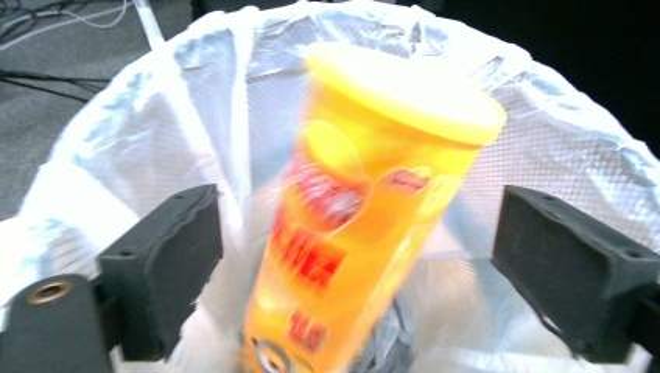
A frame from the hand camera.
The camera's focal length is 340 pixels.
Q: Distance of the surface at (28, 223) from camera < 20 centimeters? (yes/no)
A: yes
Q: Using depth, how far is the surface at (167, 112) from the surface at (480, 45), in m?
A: The distance is about 0.165 meters.
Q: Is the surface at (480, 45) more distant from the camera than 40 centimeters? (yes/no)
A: no
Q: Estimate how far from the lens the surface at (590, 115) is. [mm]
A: The surface at (590, 115) sits about 157 millimeters away.
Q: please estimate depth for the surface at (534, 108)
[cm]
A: Depth: 17.3 centimeters.
